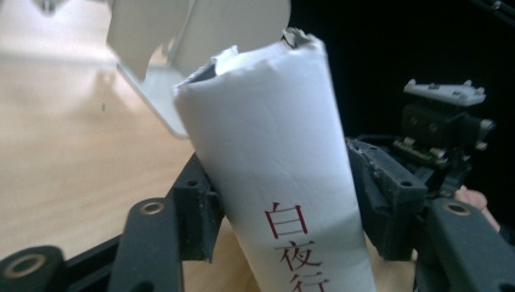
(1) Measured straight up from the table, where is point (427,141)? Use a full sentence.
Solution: Measured up from the table, point (427,141) is at 14.4 cm.
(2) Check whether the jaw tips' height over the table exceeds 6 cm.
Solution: yep
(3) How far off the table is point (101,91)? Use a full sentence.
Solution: Point (101,91) is 0.0 cm above the table.
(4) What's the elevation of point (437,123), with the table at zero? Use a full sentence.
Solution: Relative to the table, the height of point (437,123) is 16.1 cm.
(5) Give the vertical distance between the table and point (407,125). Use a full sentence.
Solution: Relative to the table, the height of point (407,125) is 14.3 cm.
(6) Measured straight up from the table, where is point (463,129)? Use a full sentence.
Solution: Point (463,129) is 17.0 cm above the table.
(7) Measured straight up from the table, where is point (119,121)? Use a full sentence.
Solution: Measured up from the table, point (119,121) is at 0.0 cm.
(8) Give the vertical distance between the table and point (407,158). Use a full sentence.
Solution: Measured up from the table, point (407,158) is at 12.4 cm.
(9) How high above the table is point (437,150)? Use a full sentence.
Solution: Relative to the table, the height of point (437,150) is 14.6 cm.
